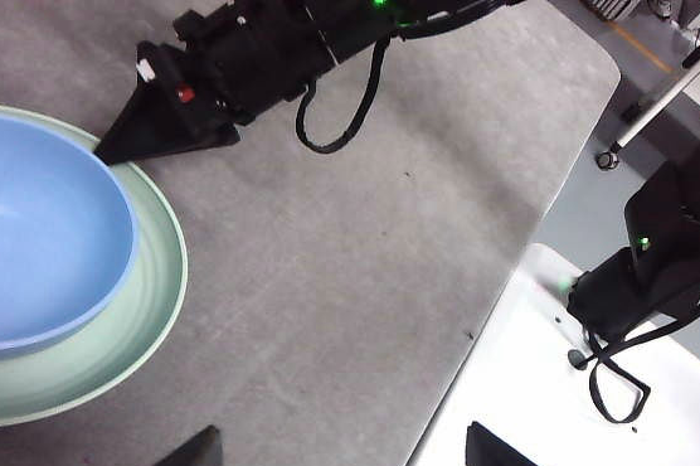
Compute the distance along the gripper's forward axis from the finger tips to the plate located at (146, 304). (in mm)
207 mm

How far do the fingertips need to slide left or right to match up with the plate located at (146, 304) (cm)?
left 11.7 cm

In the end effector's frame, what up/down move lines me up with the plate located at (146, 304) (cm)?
down 4.6 cm

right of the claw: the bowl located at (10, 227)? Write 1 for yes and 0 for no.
0

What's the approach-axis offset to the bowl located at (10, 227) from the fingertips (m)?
0.210 m

